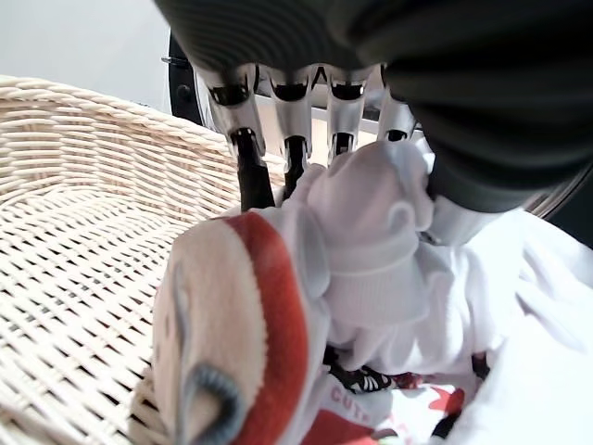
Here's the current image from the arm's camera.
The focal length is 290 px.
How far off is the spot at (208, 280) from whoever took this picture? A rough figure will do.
Its depth is about 7 cm.
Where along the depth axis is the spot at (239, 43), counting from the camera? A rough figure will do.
I'd say 7 cm.
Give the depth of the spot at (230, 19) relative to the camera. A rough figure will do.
It's roughly 6 cm from the lens.
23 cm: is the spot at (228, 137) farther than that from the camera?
no
